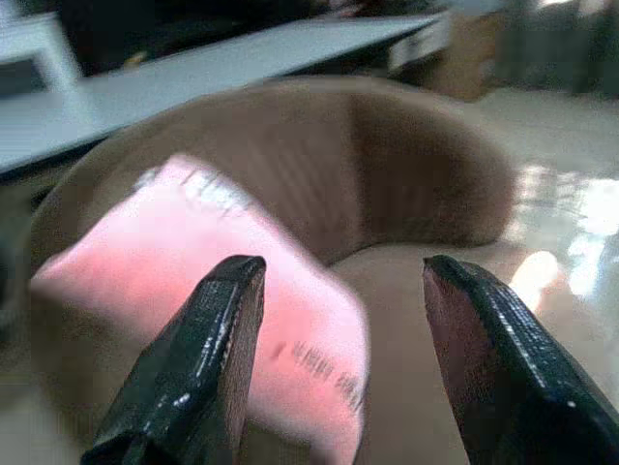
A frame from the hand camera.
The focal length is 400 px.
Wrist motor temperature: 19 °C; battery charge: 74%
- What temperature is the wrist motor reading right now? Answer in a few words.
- 19 °C
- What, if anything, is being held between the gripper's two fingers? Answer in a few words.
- Nothing, the gripper is open
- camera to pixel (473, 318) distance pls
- 0.075 metres
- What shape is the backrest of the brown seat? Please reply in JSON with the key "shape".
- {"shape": "curved"}
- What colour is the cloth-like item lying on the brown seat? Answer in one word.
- Pink
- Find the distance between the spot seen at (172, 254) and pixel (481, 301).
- 0.383 metres
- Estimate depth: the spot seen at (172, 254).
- 0.412 metres
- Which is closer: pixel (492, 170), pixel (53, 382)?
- Pixel (53, 382)
